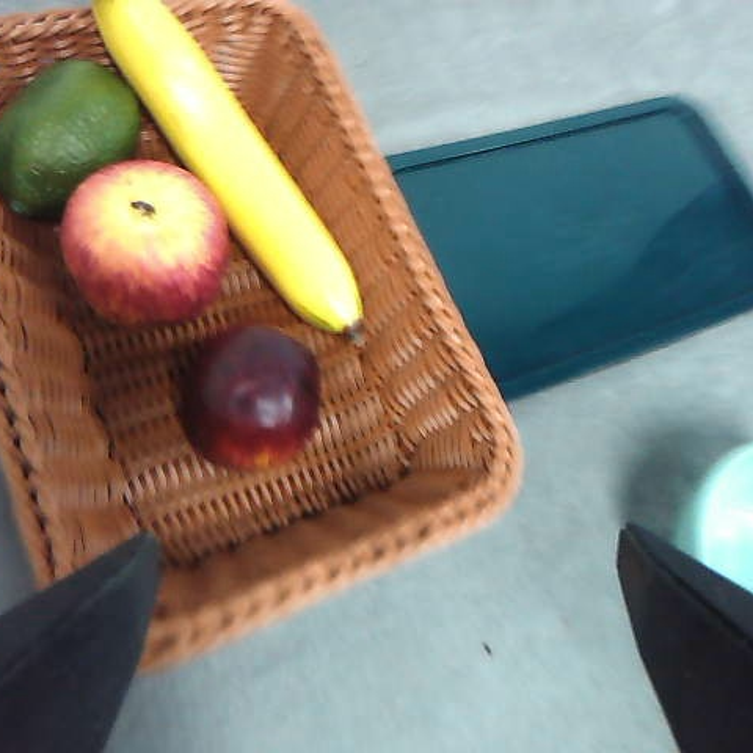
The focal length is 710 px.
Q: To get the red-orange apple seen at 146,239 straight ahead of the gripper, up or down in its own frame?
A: Up.
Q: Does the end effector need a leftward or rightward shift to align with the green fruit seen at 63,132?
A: Left.
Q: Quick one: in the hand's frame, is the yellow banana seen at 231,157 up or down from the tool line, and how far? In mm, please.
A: 50mm up.
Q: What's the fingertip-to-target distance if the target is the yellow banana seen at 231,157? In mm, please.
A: Approx. 263mm.
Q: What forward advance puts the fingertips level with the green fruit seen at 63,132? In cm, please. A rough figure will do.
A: Approx. 23cm.
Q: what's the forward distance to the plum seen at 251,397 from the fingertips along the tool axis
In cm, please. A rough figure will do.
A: Approx. 16cm.
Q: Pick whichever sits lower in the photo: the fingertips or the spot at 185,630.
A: The spot at 185,630.
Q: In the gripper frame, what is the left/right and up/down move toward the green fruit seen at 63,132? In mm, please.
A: 144mm to the left and 62mm up.
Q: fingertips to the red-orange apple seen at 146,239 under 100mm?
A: No.
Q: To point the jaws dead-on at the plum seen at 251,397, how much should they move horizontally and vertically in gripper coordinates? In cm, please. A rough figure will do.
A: 6cm to the left and 4cm down.
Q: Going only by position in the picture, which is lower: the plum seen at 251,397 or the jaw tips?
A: The jaw tips.
